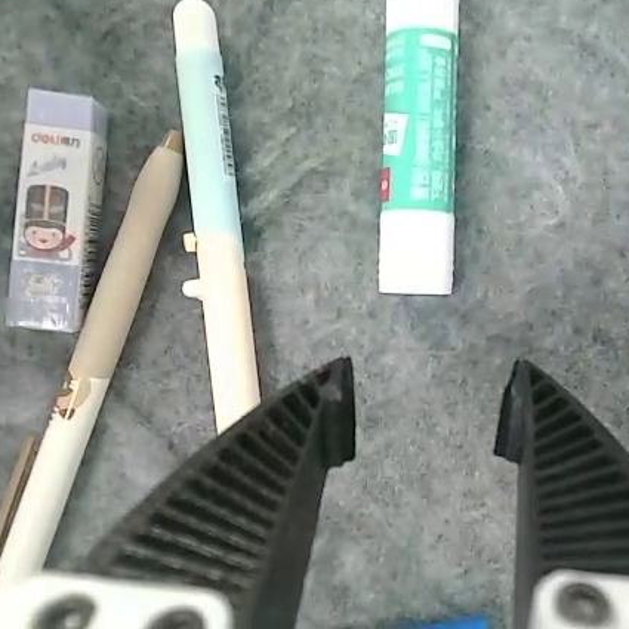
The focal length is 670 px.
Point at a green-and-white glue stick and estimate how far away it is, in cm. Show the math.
Pixel: (419, 136)
Endpoints: (384, 136), (455, 138)
Size in pixels = sqrt((455 - 384)^2 + (138 - 136)^2) = 71 px
Actual size: about 1.9 cm
Depth = focal length * actual size / size in pixels = 670 * 1.9 / 71 = 17.9 cm
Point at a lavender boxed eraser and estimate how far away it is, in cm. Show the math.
Pixel: (56, 206)
Endpoints: (46, 331), (69, 94)
Size in pixels = sqrt((69 - 46)^2 + (331 - 94)^2) = 238 px
Actual size: about 6.1 cm
Depth = focal length * actual size / size in pixels = 670 * 6.1 / 238 = 17.2 cm
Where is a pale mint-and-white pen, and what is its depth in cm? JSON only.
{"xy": [215, 200], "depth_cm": 17.9}
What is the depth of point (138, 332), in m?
0.184
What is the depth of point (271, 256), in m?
0.187
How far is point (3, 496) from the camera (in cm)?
17.7
